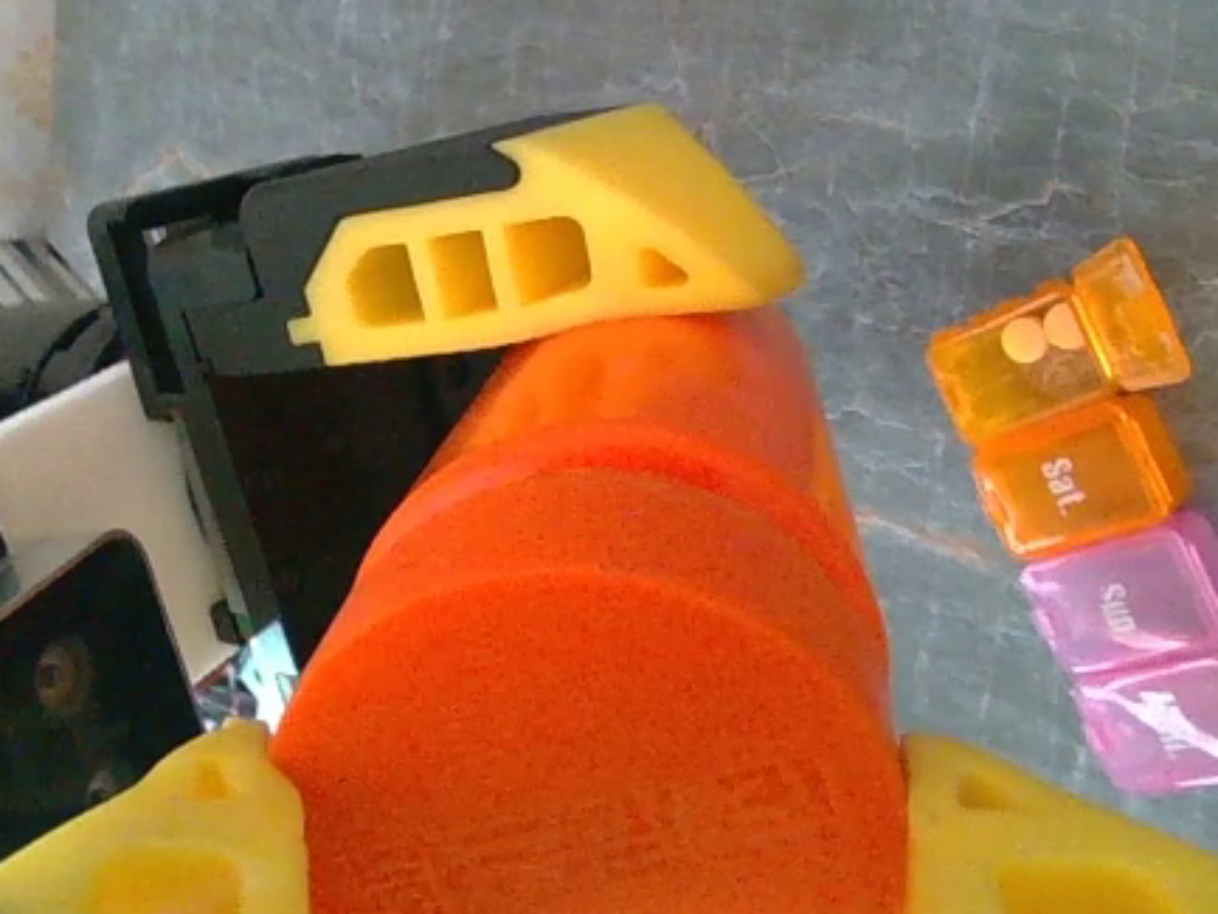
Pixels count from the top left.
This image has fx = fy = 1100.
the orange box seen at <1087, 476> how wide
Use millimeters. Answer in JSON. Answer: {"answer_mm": 28}
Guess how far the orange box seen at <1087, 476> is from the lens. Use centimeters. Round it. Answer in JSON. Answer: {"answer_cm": 24}
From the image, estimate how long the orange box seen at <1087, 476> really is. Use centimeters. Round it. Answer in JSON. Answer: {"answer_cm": 4}
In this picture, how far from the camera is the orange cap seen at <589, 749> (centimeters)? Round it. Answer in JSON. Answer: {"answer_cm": 8}
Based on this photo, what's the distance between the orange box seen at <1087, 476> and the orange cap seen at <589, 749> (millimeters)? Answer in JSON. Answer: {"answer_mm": 197}
